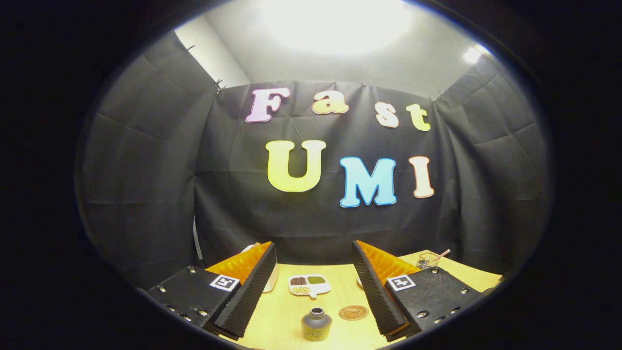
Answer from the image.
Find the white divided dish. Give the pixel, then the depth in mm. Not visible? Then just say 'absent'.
(308, 285), 492 mm
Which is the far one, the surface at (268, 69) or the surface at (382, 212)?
The surface at (268, 69)
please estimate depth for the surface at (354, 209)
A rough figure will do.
788 mm
